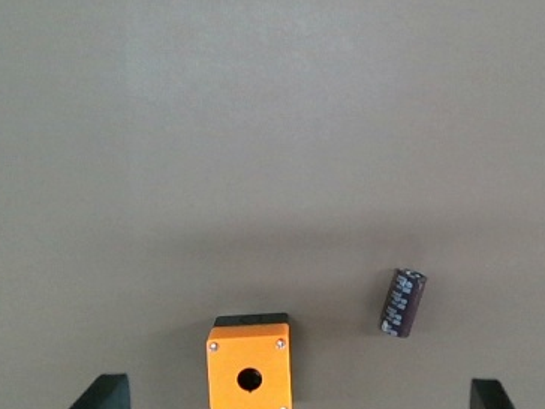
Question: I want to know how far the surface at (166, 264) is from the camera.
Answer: Roughly 0.574 meters.

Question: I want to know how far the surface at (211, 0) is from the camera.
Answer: Roughly 0.537 meters.

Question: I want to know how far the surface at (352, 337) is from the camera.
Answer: Roughly 0.579 meters.

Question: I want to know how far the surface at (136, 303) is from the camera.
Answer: Roughly 0.581 meters.

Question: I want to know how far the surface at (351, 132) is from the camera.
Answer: Roughly 0.550 meters.

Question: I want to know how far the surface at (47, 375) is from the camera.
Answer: Roughly 0.594 meters.

